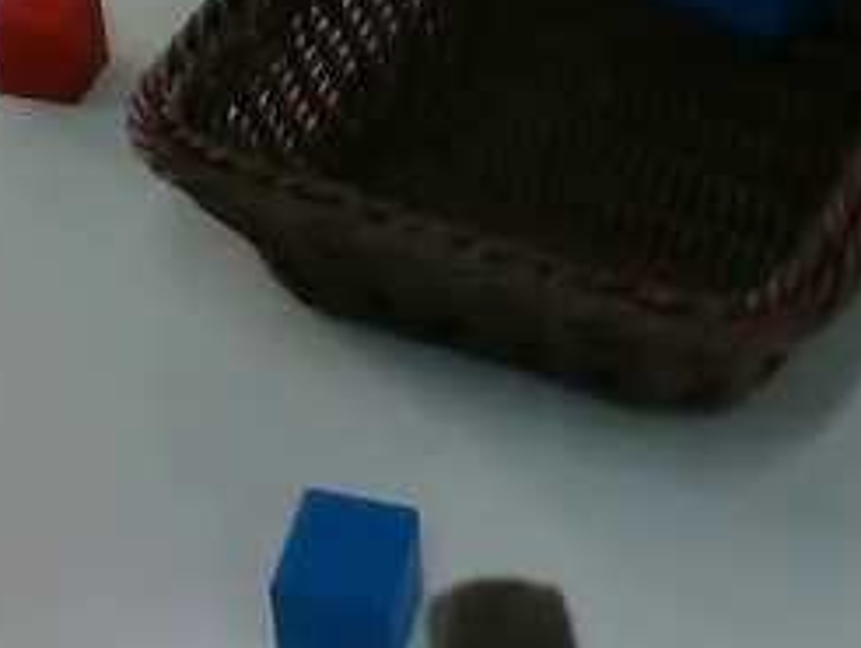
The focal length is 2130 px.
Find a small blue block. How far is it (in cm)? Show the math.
Location: (351, 572)
Opposite edges: (277, 571), (417, 600)
Apparent size = √((417 − 277)² + (600 − 571)²) = 143 px
True size ≈ 3.3 cm
Distance from the camera = focal length × true size ÷ apparent size = 2130 × 3.3 ÷ 143 = 49.2 cm
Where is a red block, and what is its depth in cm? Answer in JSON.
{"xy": [40, 22], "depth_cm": 64.0}
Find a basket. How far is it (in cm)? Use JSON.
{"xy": [474, 145], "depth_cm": 61.3}
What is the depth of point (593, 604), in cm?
50.5
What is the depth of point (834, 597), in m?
0.505
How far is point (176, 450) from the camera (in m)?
0.547
